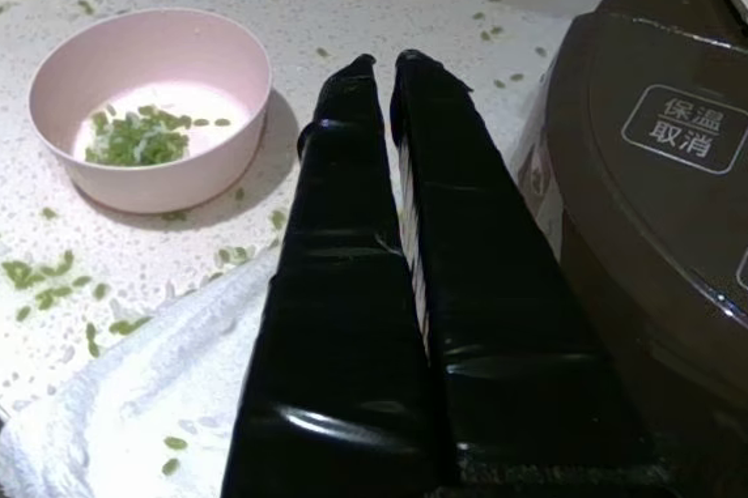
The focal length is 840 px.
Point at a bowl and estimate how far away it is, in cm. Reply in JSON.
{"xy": [168, 58], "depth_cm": 45.9}
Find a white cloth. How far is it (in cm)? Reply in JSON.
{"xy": [81, 456], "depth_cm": 31.2}
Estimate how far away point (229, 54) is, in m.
0.446
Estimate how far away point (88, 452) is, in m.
0.314
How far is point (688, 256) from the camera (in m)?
0.154
